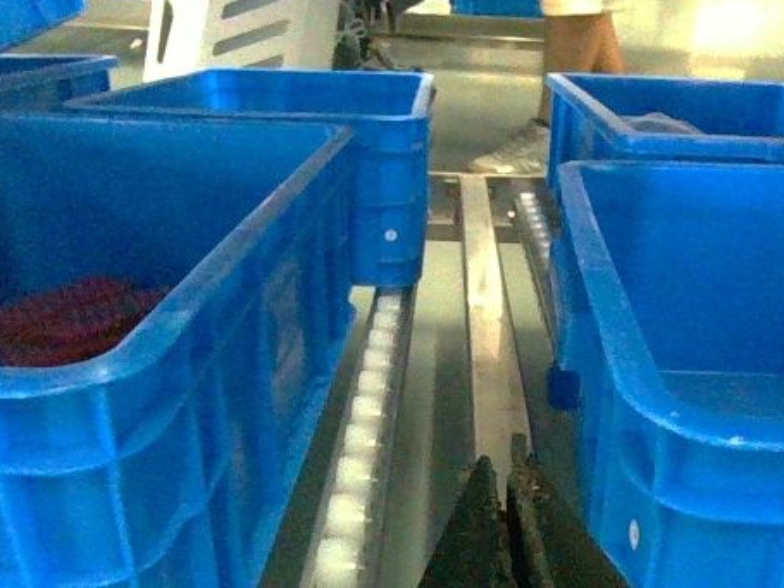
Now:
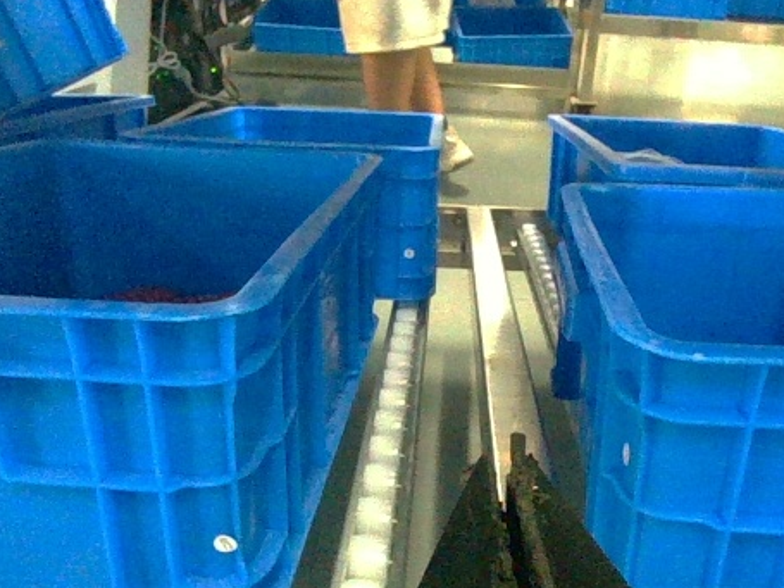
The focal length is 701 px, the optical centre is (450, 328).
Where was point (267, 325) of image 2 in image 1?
[170, 376]
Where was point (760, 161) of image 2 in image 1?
[781, 124]
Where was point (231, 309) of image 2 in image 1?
[100, 375]
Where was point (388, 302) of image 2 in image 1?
[368, 289]
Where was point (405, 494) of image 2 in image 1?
[377, 529]
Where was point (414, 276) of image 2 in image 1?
[397, 260]
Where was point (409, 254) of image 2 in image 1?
[391, 236]
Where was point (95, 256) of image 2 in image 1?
[41, 241]
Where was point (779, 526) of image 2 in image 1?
out of view
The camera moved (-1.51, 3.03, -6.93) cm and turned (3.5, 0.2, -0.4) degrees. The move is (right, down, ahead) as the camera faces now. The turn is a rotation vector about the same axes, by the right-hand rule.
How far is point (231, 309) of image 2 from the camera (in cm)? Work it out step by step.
Match in image 1: (100, 375)
Lens distortion: small
Corrected for the turn = (100, 375) rotated by (-3.5, -0.2, 0.4) degrees = (94, 416)
Shift in x = 94 - 231 = -137 px
Pixels from centre = 94 - 450 = -356 px
Depth = (focal length × move right - pixels from centre × move ahead) / shift = (701 × (-1.51) - (-356) × (-6.93)) / (-137) = (-1058.51 - 2467.08) / (-137) = -3525.59 / (-137) = 25.7 cm
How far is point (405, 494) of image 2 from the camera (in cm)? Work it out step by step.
Match in image 1: (377, 529)
Lens distortion: small
Corrected for the turn = (377, 529) rotated by (-3.5, -0.2, 0.4) degrees = (371, 576)
Shift in y = 576 - 494 = 82 px
Pixels from centre = 576 - 328 = 248 px
Depth = (focal length × move down - pixels from centre × move ahead) / shift = (701 × 3.03 - 248 × (-6.93)) / 82 = (2124.03 - (-1718.64)) / 82 = 3842.67 / 82 = 46.9 cm
